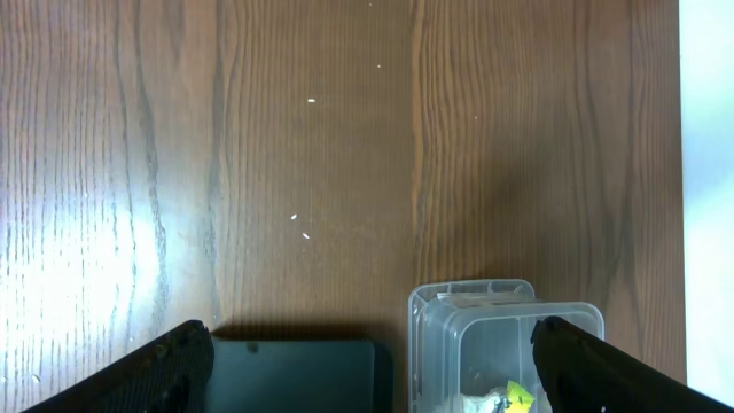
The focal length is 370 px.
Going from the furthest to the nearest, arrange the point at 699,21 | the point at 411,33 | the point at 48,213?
the point at 699,21
the point at 411,33
the point at 48,213

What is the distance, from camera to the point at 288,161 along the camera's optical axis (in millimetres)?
360

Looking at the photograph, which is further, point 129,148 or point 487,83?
point 487,83

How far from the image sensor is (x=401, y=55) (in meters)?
0.39

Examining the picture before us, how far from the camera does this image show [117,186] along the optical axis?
1.075 feet

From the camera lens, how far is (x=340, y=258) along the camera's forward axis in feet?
1.21

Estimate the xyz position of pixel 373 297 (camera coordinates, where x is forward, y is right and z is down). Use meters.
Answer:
(0.375, 0.002, 0.090)

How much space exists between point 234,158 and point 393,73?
18.2cm

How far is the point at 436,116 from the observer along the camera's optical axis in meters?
0.40

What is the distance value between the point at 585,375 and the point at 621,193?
17.76 inches

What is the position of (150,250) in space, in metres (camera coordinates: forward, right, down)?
(0.332, -0.198, 0.038)

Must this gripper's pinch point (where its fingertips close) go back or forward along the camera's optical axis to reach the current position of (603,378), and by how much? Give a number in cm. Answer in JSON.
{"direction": "back", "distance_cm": 2.7}

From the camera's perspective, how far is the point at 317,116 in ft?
1.21

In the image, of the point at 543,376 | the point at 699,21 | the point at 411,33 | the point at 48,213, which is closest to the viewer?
the point at 543,376

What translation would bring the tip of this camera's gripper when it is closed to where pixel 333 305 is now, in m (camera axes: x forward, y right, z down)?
(0.271, -0.036, 0.062)

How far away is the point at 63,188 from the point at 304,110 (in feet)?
0.72

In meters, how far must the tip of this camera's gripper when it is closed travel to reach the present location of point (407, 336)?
0.30

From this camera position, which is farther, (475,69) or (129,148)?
(475,69)

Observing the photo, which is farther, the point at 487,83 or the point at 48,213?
the point at 487,83

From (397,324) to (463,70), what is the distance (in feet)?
0.91

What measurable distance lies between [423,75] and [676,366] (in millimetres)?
465

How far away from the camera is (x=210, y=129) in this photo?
1.134 feet

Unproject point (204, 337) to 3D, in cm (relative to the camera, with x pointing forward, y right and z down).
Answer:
(9.4, -4.2, 3.3)

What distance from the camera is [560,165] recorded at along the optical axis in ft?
1.40

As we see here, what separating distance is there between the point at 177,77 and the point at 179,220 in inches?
5.20

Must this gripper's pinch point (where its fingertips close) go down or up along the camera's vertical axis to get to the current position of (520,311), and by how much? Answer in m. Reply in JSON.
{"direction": "down", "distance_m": 0.054}

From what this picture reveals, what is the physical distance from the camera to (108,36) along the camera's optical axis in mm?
329
